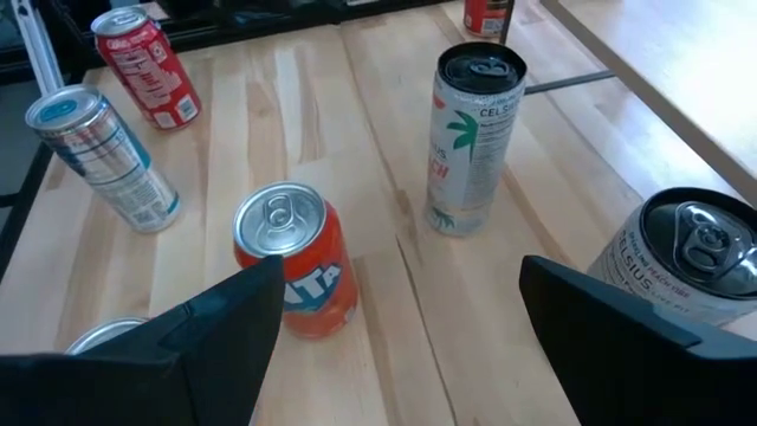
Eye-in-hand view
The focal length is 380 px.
**Question:** In standard image pixel coordinates, would the check x(the dark-topped can located at (x=479, y=78)) > x(the orange can located at (x=288, y=226)) pass?
**Answer:** yes

**Question:** Which side of the image is free of the pale can located at (x=75, y=120), right or left?
**Answer:** right

**Question:** If the dark-topped can located at (x=479, y=78) is ranked as more distant from the camera than the red can located at (x=137, y=53), is that ranking wrong or correct?
**Answer:** wrong

**Question:** Which object has less sideways clearance from the picture's right border, the red can located at (x=137, y=53) or the dark-topped can located at (x=479, y=78)?
**Answer:** the dark-topped can

**Question:** To push the orange can located at (x=288, y=226) away from the pale can located at (x=75, y=120), should I put my hand on the left or right side of the orange can located at (x=288, y=226), as seen from the camera?
**Answer:** left

